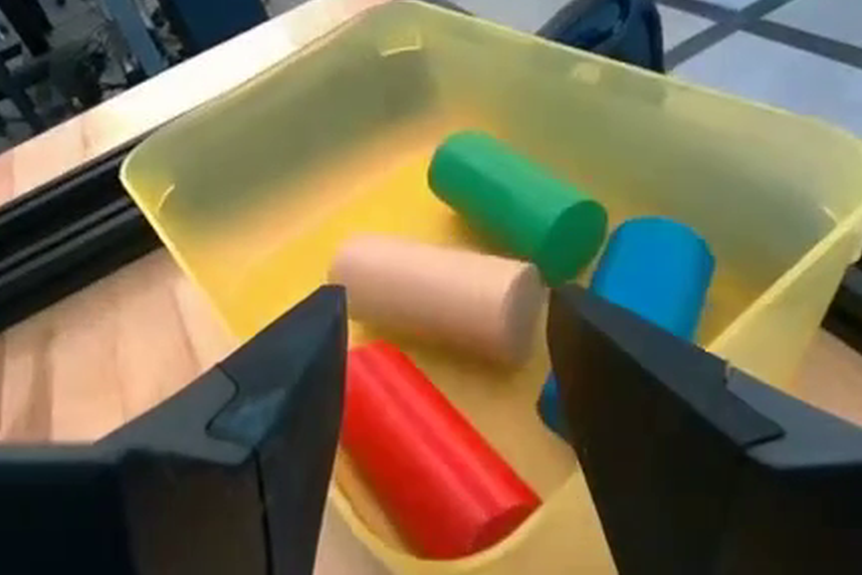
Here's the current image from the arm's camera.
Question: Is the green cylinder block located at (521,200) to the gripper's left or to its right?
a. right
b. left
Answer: a

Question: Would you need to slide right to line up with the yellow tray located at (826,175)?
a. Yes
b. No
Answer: a

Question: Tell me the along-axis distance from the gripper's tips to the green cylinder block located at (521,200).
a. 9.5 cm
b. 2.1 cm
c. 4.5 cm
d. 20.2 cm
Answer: a

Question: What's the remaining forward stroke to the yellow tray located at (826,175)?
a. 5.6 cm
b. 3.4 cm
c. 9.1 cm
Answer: b

